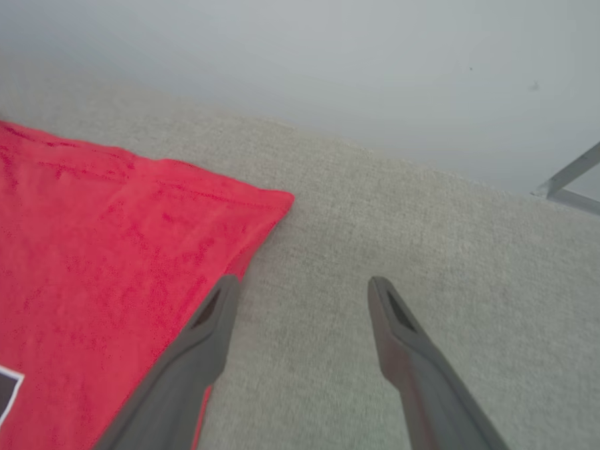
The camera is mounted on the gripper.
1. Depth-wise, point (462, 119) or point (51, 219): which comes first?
point (51, 219)
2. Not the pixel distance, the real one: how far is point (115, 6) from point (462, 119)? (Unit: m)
0.435
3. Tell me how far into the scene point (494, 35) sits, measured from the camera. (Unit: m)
0.299
